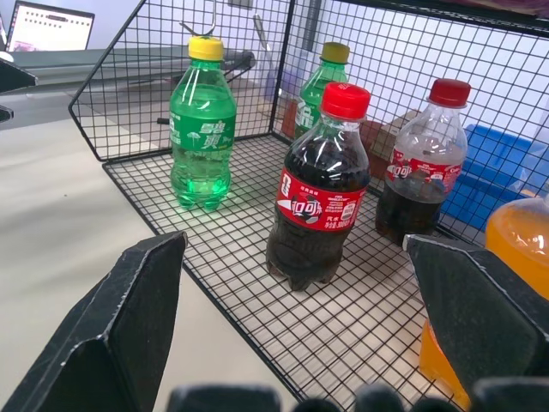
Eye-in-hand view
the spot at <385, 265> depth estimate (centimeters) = 34.4
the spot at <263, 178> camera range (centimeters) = 45.1
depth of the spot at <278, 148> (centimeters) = 52.8
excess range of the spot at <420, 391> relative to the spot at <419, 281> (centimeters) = 13.9
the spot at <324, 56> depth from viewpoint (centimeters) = 38.6
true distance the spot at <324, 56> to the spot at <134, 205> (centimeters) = 26.8
